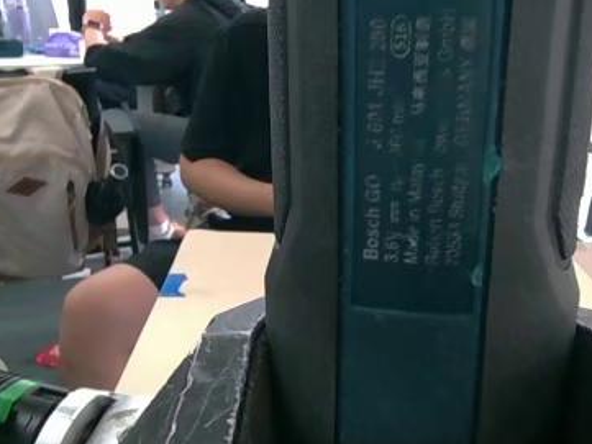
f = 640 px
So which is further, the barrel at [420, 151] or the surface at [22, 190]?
The surface at [22, 190]

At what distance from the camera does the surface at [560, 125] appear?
0.061 m

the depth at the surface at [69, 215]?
1.287 m

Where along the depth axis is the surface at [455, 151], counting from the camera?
0.061 m

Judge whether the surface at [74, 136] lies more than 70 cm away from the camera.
Yes

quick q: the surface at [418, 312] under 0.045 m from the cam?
No

